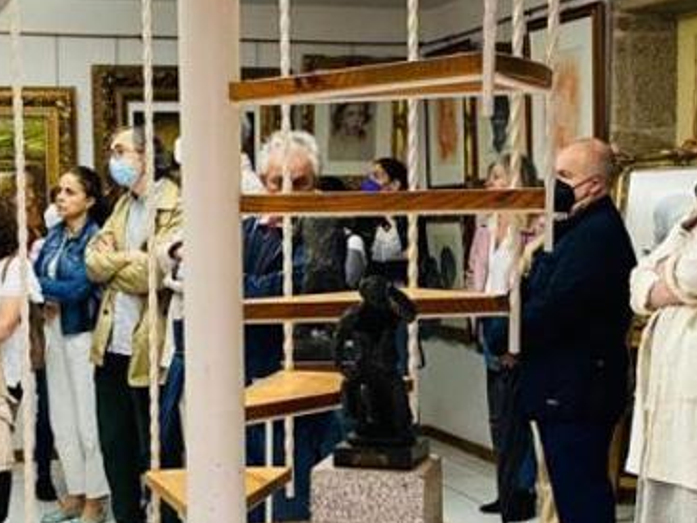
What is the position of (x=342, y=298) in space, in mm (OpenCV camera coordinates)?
(-12, 70, 2209)

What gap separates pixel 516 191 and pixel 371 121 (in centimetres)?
518

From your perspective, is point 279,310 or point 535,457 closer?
point 279,310

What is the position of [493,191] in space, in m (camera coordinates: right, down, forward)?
(0.22, -0.10, 1.84)

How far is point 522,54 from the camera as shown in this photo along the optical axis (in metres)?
2.06

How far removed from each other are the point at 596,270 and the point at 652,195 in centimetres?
134

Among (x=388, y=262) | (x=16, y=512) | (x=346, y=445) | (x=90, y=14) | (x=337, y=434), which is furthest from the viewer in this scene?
(x=90, y=14)

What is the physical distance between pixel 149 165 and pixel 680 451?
1587 mm

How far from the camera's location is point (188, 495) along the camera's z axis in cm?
195

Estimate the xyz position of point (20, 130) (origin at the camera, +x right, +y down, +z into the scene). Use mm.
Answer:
(-610, -243, 2176)

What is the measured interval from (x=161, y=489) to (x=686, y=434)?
62.5 inches

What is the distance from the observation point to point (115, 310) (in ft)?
14.5

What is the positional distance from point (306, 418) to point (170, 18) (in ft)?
12.1

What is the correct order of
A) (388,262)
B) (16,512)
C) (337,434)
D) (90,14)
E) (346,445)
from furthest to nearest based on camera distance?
(90,14), (16,512), (388,262), (337,434), (346,445)

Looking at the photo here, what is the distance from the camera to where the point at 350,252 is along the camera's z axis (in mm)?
3606

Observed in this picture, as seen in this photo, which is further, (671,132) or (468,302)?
(671,132)

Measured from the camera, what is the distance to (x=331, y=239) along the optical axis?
3.43m

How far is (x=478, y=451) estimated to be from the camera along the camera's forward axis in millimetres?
6401

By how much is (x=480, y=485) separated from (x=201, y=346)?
3.98 m

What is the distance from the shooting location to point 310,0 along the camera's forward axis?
6777mm

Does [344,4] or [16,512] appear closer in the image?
[16,512]

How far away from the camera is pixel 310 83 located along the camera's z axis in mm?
1827

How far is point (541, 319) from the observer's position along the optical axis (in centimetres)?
363
